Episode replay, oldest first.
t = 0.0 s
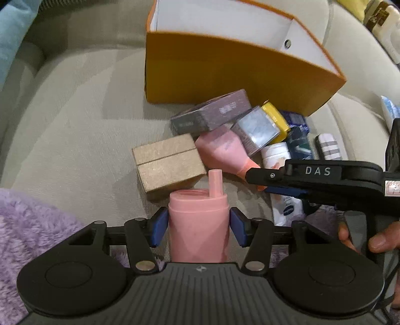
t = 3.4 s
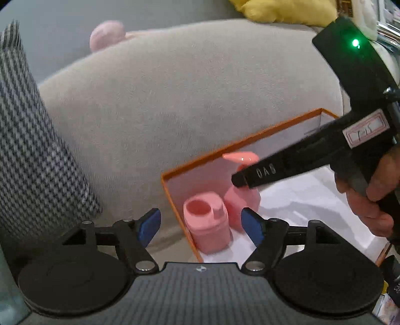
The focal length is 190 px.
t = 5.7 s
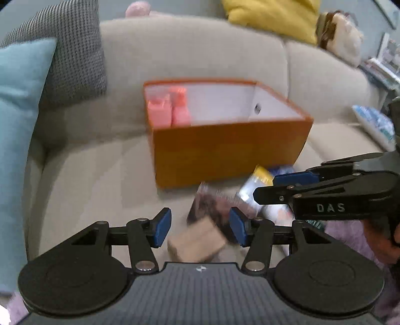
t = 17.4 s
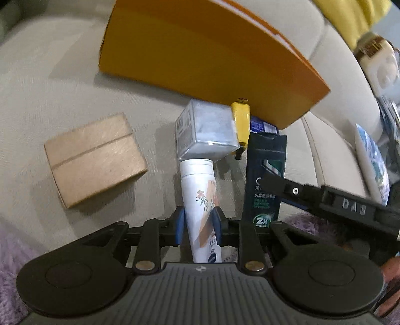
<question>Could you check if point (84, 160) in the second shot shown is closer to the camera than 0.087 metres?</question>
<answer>No.</answer>
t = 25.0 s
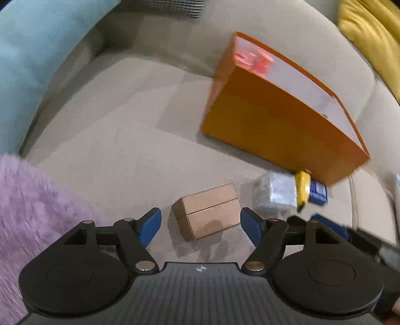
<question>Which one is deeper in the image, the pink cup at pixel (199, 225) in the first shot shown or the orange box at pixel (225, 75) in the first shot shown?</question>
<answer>orange box</answer>
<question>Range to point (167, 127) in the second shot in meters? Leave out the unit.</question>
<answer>0.231</answer>
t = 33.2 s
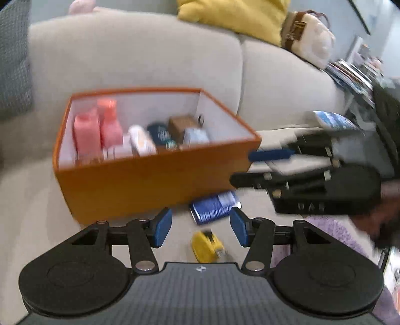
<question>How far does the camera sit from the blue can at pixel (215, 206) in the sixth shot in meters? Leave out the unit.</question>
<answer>0.294</answer>
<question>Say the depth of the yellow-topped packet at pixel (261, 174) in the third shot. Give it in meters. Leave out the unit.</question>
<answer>0.281</answer>
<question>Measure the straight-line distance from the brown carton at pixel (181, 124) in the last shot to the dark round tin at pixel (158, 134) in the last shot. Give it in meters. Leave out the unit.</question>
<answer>0.054</answer>
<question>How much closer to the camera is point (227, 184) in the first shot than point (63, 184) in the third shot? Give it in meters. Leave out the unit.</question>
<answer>0.064</answer>
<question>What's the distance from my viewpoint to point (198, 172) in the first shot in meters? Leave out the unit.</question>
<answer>0.150</answer>
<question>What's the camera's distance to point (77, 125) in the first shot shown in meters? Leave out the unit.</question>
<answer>0.201</answer>
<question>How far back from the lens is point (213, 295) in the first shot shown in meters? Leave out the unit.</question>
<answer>0.047</answer>
